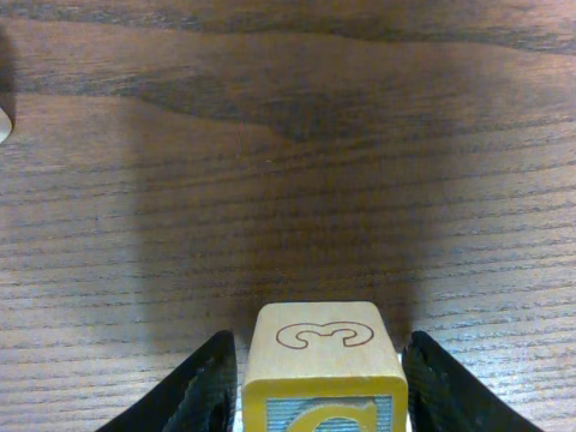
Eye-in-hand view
Q: the depth at the block @ (327, 384)? Report lengths in centimeters. Round it. Number only.
A: 7
